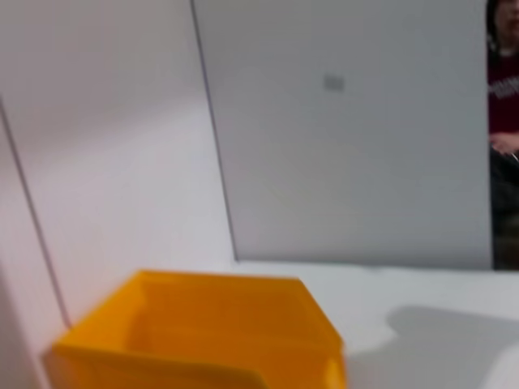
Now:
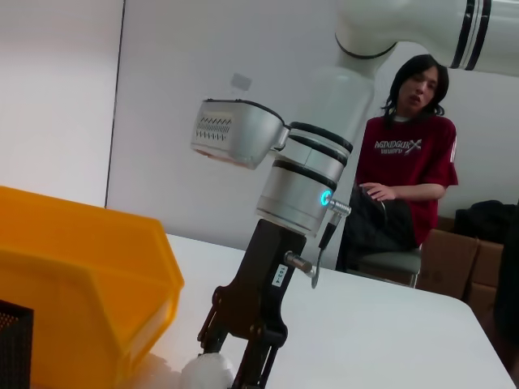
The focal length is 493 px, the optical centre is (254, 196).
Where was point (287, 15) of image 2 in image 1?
out of view
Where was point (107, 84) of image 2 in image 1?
[199, 113]
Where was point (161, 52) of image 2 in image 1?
[243, 65]
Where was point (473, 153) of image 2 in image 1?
out of view
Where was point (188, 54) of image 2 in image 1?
[270, 60]
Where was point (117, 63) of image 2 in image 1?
[203, 88]
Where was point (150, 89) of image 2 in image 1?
[240, 105]
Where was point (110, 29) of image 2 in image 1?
[190, 58]
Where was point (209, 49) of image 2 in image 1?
[291, 49]
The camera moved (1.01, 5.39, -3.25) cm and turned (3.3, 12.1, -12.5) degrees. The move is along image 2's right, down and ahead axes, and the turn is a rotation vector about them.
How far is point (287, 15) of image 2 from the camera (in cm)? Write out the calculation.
In image 1: out of view, so can't triangulate
Depth by eye: about 72.1 cm
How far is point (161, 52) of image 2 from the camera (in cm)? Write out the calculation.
In image 1: (243, 65)
Lens distortion: small
Without the rotation = (243, 65) rotated by (-3.3, -12.1, 12.5) degrees = (165, 82)
Parallax in y = 82 - 52 = 30 px
Pixels from centre = 82 - 196 = -114 px
Depth = (focal length * move down - pixels from centre * move ahead) / parallax = (493 * 5.39 - (-114) * (-3.25)) / 30 = (2657.27 - 370.5) / 30 = 2286.77 / 30 = 76.2 cm
